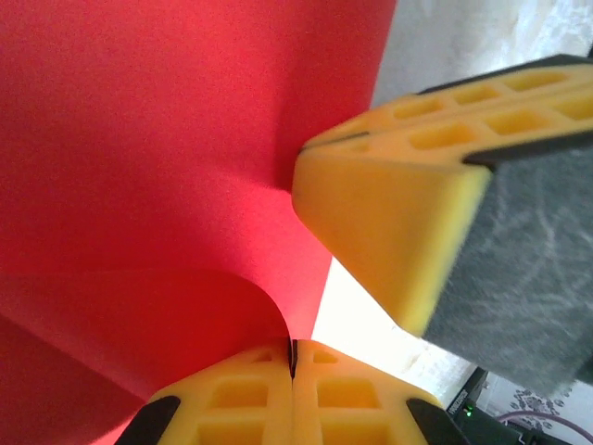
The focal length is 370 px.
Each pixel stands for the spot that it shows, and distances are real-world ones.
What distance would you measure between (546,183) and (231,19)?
0.194 feet

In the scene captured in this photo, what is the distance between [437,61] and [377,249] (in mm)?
95

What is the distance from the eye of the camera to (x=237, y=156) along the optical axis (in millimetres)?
78

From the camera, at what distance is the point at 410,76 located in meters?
0.12

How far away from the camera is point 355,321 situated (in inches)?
5.99

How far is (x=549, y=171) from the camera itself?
49 millimetres

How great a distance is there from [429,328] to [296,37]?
66mm

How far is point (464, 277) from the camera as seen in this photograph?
0.06 metres

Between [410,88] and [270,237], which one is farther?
[410,88]

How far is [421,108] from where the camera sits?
0.09 metres

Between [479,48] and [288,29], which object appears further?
[479,48]

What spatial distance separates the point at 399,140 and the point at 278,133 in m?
0.03

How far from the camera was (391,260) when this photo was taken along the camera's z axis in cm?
6.5

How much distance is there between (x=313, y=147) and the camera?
0.260ft

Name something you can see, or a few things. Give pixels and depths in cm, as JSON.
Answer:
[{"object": "paper", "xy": [166, 138], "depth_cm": 6.6}]

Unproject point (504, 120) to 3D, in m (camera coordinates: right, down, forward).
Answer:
(0.039, -0.019, 0.065)

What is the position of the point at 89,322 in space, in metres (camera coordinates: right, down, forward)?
(-0.038, 0.018, 0.068)

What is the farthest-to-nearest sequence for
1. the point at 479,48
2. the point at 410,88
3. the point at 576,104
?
the point at 479,48 > the point at 410,88 > the point at 576,104
